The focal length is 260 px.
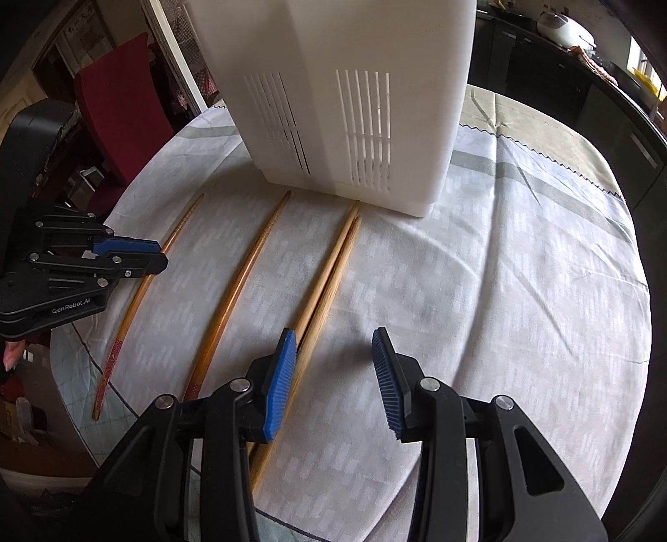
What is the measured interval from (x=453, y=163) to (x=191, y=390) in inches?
9.73

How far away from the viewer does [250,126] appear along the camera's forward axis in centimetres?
13.7

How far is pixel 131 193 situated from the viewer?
0.24m

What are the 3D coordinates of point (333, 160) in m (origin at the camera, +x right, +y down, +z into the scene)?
(0.001, -0.067, 0.140)

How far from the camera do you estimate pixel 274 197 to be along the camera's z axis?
0.604 feet

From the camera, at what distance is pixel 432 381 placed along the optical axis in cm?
7.8

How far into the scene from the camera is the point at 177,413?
0.203 feet

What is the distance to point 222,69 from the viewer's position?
0.10m

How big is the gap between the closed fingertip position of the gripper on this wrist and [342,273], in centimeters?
4.3

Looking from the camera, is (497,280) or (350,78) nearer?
(350,78)

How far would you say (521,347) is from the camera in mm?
112

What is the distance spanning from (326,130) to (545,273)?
163mm

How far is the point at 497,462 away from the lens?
0.04m

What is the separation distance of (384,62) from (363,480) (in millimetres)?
187

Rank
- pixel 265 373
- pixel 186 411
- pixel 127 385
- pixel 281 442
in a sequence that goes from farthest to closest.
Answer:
1. pixel 127 385
2. pixel 281 442
3. pixel 265 373
4. pixel 186 411

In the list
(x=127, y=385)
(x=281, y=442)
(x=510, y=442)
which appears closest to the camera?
(x=510, y=442)

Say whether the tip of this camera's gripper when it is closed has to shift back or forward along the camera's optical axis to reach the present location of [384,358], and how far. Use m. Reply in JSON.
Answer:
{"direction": "back", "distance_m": 0.032}

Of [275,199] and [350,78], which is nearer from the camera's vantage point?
[350,78]

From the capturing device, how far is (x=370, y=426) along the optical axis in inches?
4.34

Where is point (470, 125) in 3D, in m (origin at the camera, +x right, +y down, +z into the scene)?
(0.142, -0.152, 0.200)

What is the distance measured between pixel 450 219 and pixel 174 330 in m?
0.20

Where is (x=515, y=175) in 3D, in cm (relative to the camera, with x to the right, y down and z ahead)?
(15.5, -8.4, 16.4)

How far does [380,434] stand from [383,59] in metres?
0.17

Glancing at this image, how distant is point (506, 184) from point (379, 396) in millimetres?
181

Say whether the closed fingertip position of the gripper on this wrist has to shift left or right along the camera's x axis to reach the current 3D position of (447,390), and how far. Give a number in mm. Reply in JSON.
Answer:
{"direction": "right", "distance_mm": 38}

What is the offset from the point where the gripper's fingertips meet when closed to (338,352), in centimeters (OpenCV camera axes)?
(0.3, 0.3, 0.0)

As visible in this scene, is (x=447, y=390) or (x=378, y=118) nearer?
(x=447, y=390)
